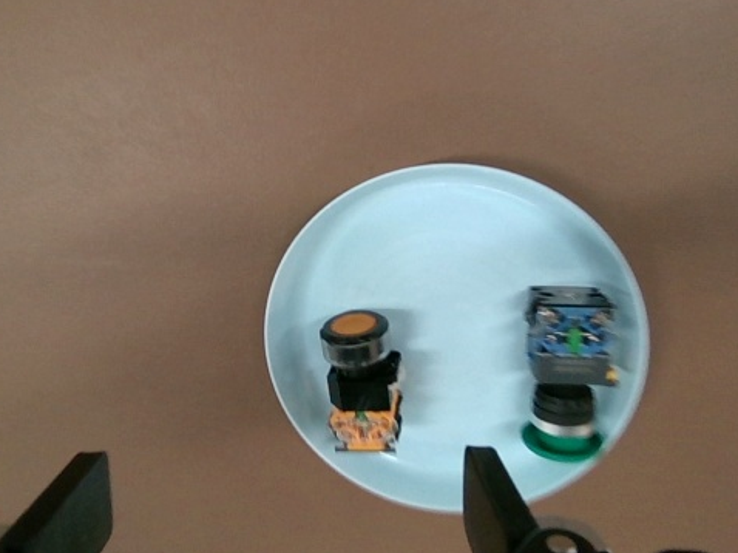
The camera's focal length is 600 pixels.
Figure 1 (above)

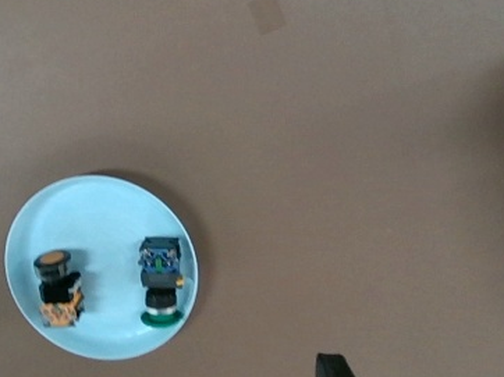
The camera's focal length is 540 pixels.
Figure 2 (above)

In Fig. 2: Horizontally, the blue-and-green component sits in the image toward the left.
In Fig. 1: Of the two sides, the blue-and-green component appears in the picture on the right.
